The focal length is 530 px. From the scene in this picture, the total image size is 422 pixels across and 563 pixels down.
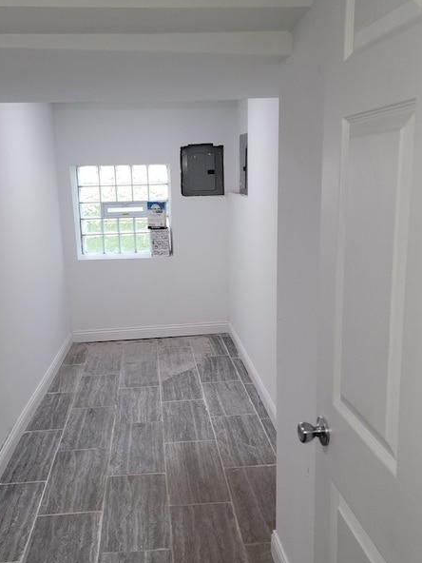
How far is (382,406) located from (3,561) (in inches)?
80.2

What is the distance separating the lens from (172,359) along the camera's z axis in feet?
15.6

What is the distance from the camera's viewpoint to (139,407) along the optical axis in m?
3.83

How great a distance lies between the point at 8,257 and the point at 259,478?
6.54 feet

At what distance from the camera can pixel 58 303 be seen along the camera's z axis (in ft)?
15.5

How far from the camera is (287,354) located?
79.0 inches

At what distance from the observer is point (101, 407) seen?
12.6ft

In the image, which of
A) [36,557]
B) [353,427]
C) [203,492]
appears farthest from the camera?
[203,492]

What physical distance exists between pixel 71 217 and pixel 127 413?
83.2 inches

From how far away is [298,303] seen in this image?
6.02ft

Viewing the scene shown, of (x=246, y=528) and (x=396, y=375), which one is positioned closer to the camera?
(x=396, y=375)

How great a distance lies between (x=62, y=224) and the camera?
500 centimetres

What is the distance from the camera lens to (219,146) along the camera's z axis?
4990mm

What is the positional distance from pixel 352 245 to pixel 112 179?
4318 mm

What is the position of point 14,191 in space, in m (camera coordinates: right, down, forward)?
(-1.30, -0.59, 3.51)

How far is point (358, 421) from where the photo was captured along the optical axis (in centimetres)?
110

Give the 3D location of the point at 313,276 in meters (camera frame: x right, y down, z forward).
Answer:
(0.32, -0.02, 1.68)

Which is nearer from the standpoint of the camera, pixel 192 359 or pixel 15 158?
pixel 15 158

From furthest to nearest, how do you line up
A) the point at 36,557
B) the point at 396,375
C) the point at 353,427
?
the point at 36,557
the point at 353,427
the point at 396,375

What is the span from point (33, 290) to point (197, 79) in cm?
232

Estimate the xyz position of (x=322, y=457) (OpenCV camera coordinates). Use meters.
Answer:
(0.28, 0.45, 1.34)

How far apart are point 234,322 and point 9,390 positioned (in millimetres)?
2409

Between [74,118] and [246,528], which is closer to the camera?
[246,528]
